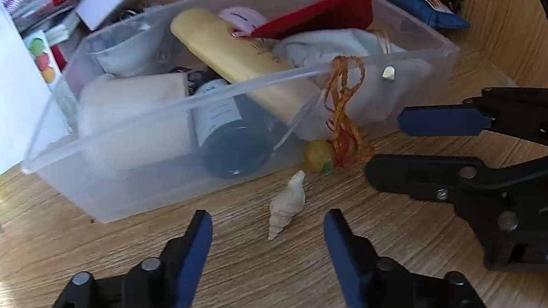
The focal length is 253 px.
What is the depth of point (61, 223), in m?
0.140
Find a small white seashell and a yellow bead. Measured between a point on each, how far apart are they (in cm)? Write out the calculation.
Small white seashell: pixel (287, 204), depth ~ 13.5 cm
Yellow bead: pixel (316, 160), depth ~ 14.3 cm
Difference across the image ~ 2.9 cm
Depth difference = 14.3 - 13.5 = 0.8 cm
Total distance = sqrt(difference across the image**2 + depth difference**2) = sqrt(2.9**2 + 0.8**2) = 3.0 cm
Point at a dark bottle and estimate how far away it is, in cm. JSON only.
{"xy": [228, 133], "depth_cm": 11.7}
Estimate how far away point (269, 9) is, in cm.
22.0
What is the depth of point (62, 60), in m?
0.169
